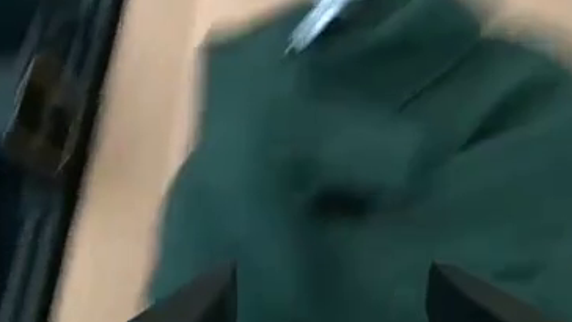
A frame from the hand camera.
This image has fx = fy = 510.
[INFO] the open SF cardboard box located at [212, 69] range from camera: open SF cardboard box not found
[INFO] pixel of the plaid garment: can't see any plaid garment
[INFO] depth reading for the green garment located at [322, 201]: 9.6 inches
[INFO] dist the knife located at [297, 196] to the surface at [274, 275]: no knife in view
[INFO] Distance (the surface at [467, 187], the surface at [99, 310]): 7.7 inches
